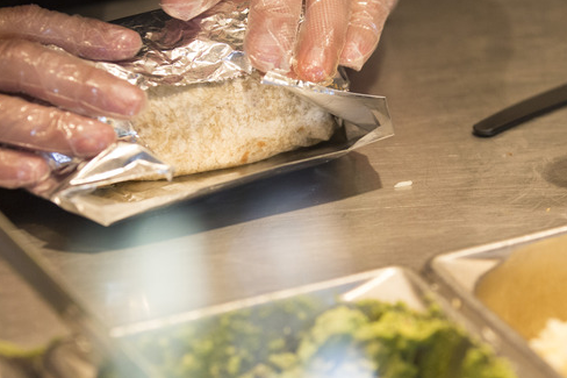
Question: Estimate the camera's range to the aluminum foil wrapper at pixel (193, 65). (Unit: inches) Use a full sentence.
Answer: In camera coordinates, the aluminum foil wrapper at pixel (193, 65) has a depth of 21.7 in.

